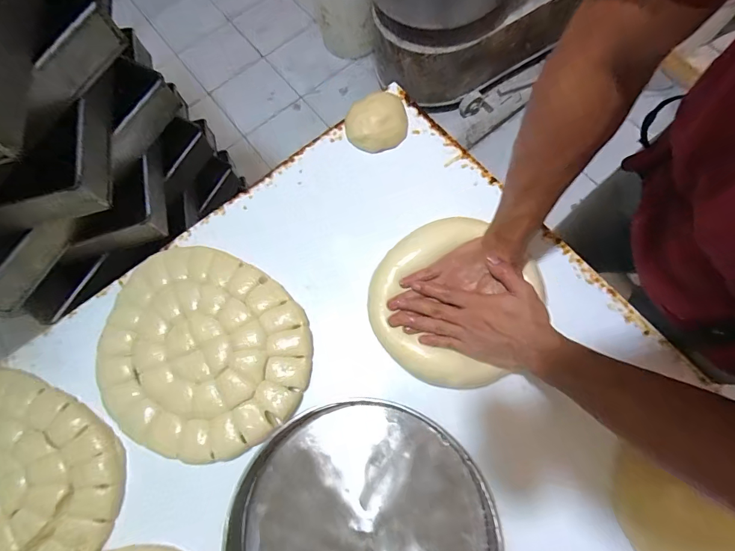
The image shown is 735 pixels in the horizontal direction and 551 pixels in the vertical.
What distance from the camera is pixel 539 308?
0.483 metres

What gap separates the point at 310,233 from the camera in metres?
0.673

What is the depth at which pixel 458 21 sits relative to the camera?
127.1 cm

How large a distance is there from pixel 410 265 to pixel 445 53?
1114 mm

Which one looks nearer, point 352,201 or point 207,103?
point 352,201

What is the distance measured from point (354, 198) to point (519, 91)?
4.073 feet

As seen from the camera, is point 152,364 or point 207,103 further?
point 207,103

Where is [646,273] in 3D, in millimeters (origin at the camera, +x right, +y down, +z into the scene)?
(344, -3, 490)

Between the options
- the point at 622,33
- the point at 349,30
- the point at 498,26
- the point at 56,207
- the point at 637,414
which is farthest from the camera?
the point at 349,30

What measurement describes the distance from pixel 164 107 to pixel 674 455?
2.478ft

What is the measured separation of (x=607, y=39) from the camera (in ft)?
0.982

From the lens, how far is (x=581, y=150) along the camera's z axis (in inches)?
15.07

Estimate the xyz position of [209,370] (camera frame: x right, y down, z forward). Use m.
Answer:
(-0.223, 0.134, 0.561)

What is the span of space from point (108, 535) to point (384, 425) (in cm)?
38.3

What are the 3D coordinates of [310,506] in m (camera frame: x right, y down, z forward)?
(-0.075, 0.300, 0.517)

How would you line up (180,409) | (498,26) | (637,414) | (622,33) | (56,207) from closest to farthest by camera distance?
(622,33) < (637,414) < (56,207) < (180,409) < (498,26)

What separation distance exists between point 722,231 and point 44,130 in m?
0.761

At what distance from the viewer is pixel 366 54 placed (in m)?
1.750

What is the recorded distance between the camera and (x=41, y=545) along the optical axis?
50.7cm

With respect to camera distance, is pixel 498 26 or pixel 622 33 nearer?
pixel 622 33

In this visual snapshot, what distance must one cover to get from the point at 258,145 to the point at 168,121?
112.1cm

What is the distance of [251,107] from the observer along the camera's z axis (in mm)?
1715

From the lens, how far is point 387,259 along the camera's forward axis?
57.5 centimetres
